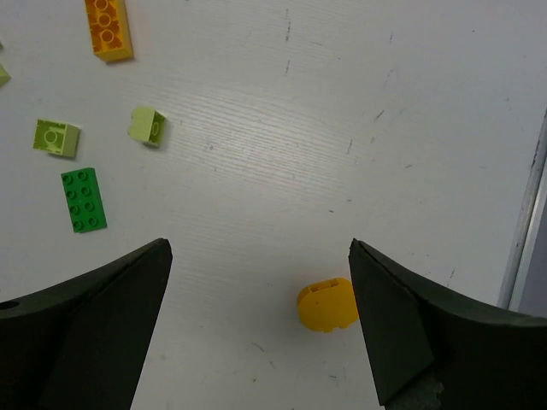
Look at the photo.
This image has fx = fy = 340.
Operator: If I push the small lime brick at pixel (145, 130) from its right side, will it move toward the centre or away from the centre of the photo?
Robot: Away from the centre.
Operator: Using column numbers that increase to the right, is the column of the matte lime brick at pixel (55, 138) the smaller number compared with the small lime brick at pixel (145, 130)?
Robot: Yes.
